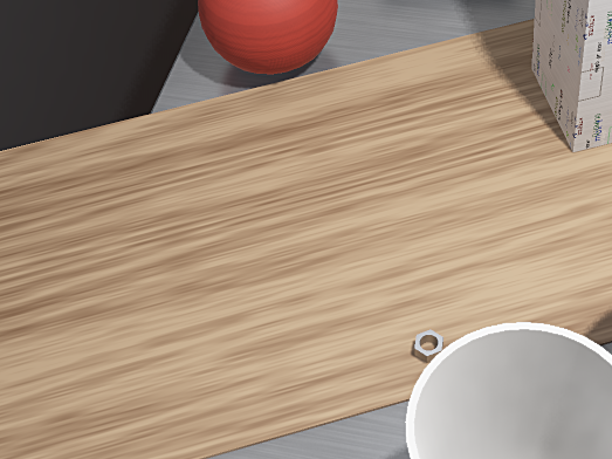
Kindly provide the distance between the nut at column 426, row 338 and the spot at pixel column 325, row 4. Answer in a sentence.
Measured point to point, the nut at column 426, row 338 and the spot at pixel column 325, row 4 are 201 mm apart.
Kindly provide the distance between the spot at pixel column 212, row 381 and the spot at pixel column 252, row 456. Answer in a sentence.
Measured point to point, the spot at pixel column 212, row 381 and the spot at pixel column 252, row 456 are 44 mm apart.
Kindly provide the distance between the spot at pixel column 473, row 406 and the spot at pixel column 557, row 324. Answer in a sentence.
Measured point to point, the spot at pixel column 473, row 406 and the spot at pixel column 557, row 324 are 102 mm apart.
